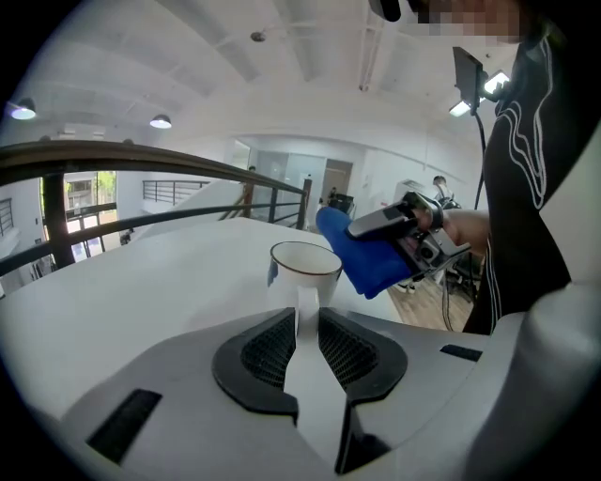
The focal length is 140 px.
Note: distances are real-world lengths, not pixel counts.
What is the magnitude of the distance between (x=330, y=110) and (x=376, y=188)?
1.86m

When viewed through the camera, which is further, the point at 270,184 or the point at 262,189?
the point at 262,189

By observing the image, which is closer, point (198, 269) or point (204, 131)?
point (198, 269)

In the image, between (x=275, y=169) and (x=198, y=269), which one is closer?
(x=198, y=269)

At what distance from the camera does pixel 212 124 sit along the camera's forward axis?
8.785 feet

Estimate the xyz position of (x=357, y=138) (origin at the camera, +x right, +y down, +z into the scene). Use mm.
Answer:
(1041, -1997, 2367)

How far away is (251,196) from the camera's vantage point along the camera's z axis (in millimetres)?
3228

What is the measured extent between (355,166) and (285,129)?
252.4cm

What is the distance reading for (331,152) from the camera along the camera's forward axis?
378.0 cm

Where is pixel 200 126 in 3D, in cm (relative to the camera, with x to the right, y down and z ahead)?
(-280.9, -306.7, 271.5)

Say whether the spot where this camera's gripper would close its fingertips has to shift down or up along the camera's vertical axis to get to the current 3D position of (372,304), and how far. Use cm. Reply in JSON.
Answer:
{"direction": "down", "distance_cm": 7.1}

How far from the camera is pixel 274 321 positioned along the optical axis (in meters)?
0.08

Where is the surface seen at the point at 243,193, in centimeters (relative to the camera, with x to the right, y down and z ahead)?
(-138.1, -103.9, 300.8)

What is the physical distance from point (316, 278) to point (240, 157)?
17.145 feet

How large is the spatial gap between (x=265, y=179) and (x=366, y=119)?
270.3 centimetres

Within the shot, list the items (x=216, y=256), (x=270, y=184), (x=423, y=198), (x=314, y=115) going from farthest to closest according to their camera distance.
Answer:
(x=314, y=115) → (x=270, y=184) → (x=216, y=256) → (x=423, y=198)

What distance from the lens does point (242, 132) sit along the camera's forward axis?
2.70 m

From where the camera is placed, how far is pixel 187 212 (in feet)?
1.73

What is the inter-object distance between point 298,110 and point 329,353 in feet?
11.82

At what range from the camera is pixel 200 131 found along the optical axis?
2.78m

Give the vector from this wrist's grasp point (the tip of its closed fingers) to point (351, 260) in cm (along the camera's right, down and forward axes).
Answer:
(5.2, -2.6, 6.5)

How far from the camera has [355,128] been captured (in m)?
2.31

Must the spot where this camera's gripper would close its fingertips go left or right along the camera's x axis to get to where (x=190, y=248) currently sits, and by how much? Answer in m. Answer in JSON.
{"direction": "left", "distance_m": 0.294}

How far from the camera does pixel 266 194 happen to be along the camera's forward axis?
419.7cm

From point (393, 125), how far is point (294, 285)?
11.712 ft

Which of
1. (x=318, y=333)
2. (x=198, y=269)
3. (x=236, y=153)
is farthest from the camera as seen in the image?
(x=236, y=153)

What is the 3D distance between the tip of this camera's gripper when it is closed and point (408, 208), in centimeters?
19.6
